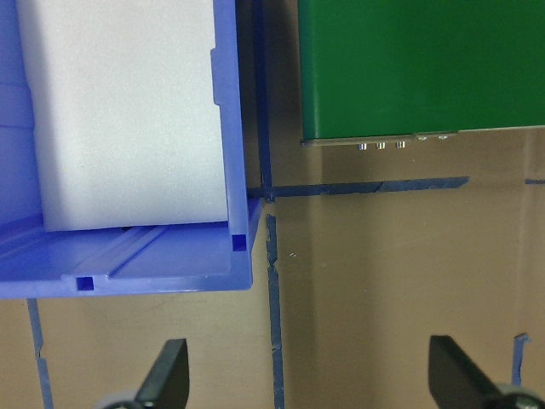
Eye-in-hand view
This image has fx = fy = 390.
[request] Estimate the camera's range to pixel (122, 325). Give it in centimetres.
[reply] 39.5 cm
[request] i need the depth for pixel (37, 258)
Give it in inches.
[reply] 11.2 in
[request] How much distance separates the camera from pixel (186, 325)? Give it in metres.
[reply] 0.393 m
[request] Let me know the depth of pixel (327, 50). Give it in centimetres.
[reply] 27.7 cm
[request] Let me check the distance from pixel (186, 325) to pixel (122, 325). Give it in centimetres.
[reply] 6.5 cm
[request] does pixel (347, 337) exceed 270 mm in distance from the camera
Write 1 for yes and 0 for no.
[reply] 1
